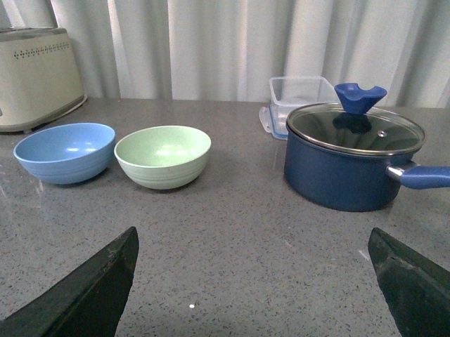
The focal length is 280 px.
width of the blue knob (inches): 1.3
larger camera distance the blue knob or the green bowl: green bowl
distance the blue knob at (356, 101) to the green bowl at (159, 157) (inches): 11.5
